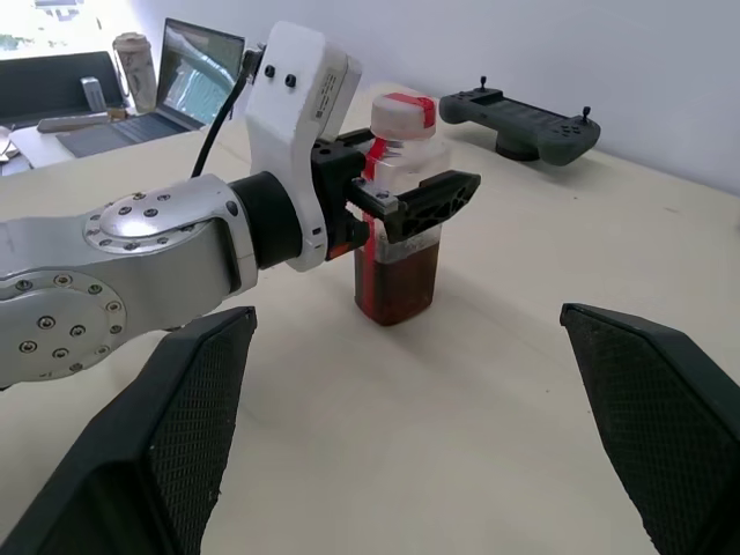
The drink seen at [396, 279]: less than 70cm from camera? yes
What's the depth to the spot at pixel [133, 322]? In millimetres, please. 197mm
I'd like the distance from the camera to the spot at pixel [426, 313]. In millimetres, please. 358mm
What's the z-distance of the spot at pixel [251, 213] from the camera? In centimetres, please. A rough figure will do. 22cm
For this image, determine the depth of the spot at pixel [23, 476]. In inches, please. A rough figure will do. 10in
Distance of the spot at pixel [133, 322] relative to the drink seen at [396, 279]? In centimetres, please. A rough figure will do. 17cm
